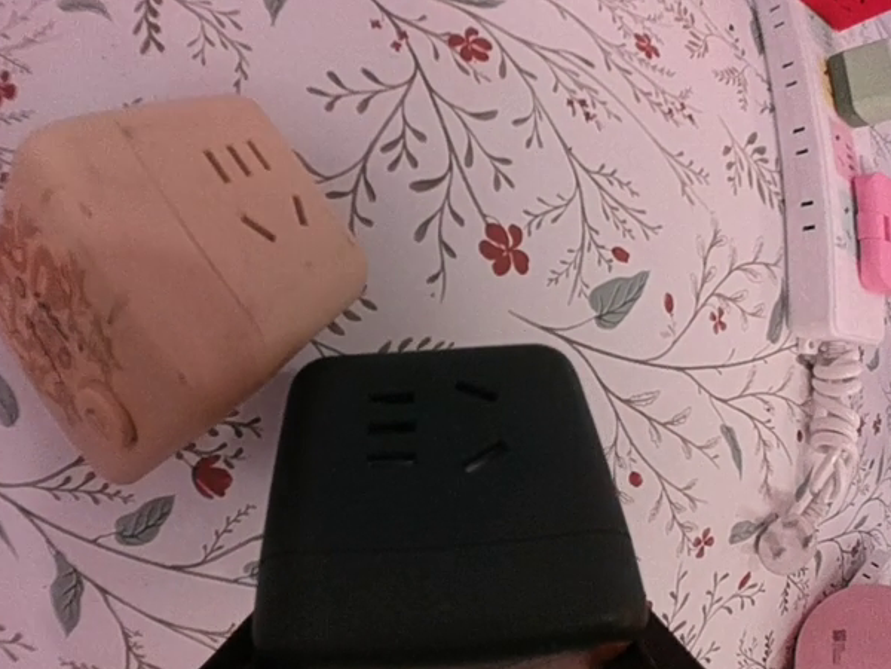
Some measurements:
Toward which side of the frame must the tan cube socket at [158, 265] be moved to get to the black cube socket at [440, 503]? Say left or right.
Right.

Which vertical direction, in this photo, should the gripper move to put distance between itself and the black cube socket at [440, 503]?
Down.

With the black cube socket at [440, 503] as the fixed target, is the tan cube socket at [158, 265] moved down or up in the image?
Down.

